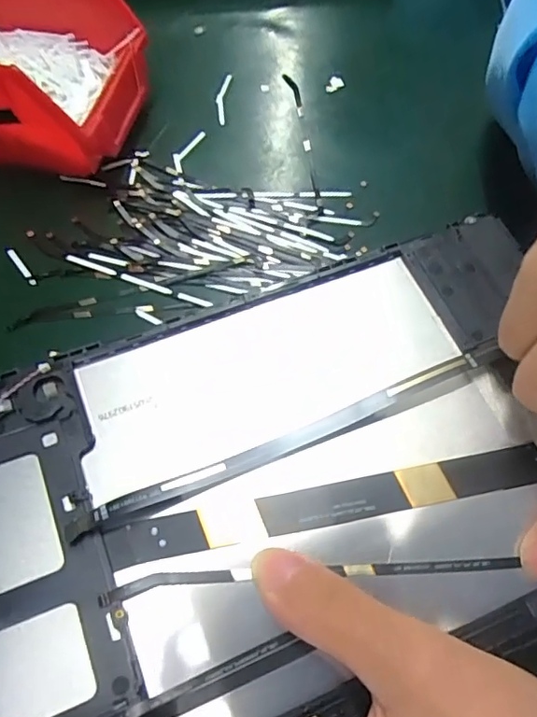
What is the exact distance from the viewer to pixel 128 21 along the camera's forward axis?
0.37m

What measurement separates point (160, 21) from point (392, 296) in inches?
14.27

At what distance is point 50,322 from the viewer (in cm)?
30.6

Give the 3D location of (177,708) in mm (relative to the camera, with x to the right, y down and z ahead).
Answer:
(-25, 96, 132)

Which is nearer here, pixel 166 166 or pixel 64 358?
pixel 64 358

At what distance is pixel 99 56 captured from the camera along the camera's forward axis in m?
0.39

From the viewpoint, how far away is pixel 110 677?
0.14 m

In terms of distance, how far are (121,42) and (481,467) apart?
1.142 ft

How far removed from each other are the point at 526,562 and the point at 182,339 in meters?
0.14

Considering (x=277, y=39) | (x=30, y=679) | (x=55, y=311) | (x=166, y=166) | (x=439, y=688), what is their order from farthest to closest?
(x=277, y=39) → (x=166, y=166) → (x=55, y=311) → (x=30, y=679) → (x=439, y=688)

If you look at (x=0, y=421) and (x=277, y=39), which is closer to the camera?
(x=0, y=421)

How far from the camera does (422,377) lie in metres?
0.18

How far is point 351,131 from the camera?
0.38 m

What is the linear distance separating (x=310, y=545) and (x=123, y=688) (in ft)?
0.21

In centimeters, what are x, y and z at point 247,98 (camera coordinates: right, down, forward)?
(-1.2, -17.8, 40.9)

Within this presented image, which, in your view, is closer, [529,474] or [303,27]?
[529,474]

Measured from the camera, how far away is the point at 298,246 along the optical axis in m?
0.32

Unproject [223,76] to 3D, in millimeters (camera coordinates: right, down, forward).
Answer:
(-29, -194, 415)

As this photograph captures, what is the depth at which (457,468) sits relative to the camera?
16.6 centimetres

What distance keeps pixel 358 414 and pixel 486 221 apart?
4.01 inches

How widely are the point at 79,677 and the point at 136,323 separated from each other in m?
0.20

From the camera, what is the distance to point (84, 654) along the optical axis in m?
0.14

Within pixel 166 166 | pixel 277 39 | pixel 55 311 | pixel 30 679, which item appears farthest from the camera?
pixel 277 39
